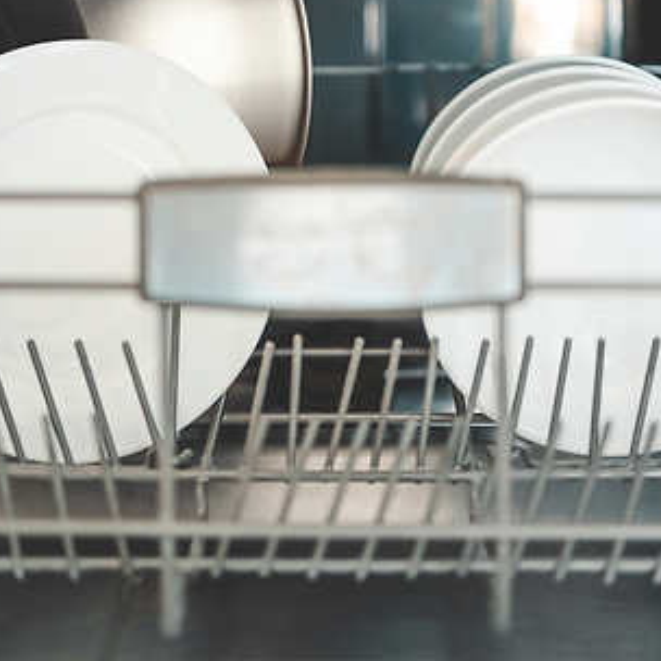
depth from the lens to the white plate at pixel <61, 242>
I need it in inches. 39.4 in
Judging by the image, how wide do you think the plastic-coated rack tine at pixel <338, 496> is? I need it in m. 0.005 m
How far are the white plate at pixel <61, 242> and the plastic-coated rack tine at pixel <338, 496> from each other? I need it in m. 0.187 m
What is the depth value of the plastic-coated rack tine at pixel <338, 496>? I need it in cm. 89.9 cm
